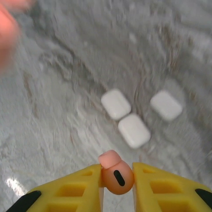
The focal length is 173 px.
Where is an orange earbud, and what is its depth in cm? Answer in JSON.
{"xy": [116, 175], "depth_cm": 8.0}
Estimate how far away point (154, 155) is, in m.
0.311
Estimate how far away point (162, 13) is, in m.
0.447
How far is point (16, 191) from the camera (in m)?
0.293
